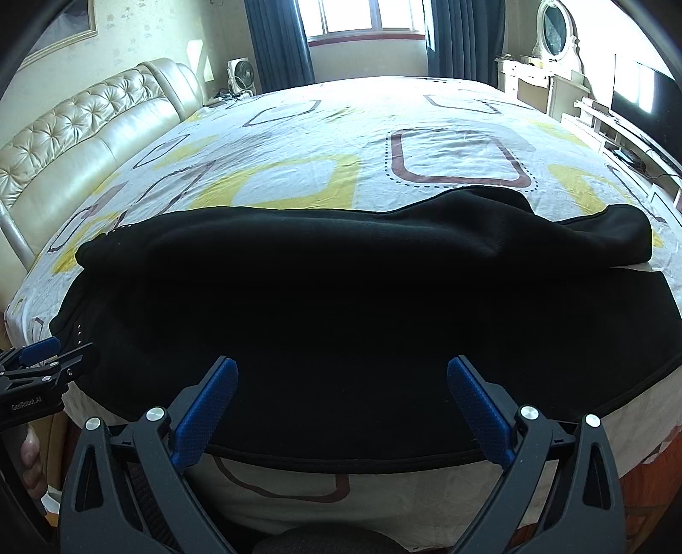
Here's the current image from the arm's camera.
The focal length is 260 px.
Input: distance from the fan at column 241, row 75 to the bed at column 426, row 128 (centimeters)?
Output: 244.0 centimeters
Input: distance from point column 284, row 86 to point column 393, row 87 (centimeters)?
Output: 200.1 centimeters
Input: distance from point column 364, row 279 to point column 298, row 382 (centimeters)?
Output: 8.0 centimeters
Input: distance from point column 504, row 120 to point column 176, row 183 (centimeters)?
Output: 80.9 centimeters
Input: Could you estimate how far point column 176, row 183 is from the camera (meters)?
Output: 0.437 meters
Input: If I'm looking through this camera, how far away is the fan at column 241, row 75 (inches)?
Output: 69.8 inches
